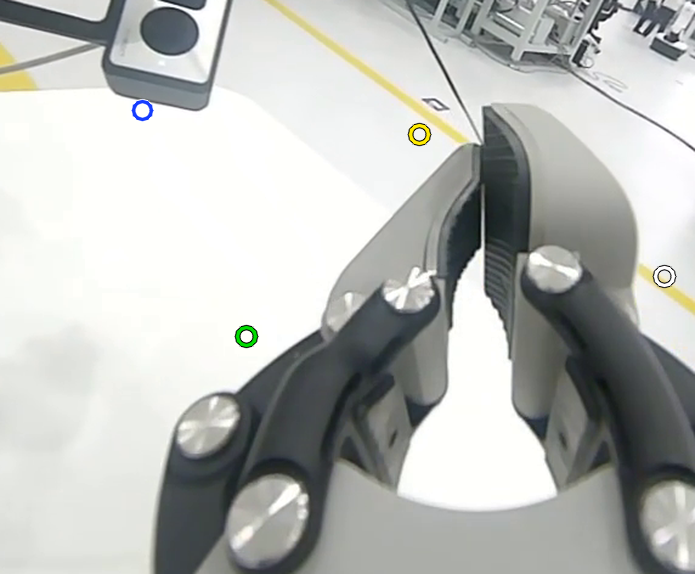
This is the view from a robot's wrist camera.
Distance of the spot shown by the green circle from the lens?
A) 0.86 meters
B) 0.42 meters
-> B
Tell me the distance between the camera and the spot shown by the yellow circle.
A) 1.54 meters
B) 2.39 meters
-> B
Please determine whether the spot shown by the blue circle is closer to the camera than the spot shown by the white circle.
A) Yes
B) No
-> A
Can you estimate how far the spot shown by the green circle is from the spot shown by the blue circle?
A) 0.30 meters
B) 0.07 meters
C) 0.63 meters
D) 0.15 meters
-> A
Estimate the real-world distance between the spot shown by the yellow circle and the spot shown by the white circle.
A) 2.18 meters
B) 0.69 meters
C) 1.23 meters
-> C
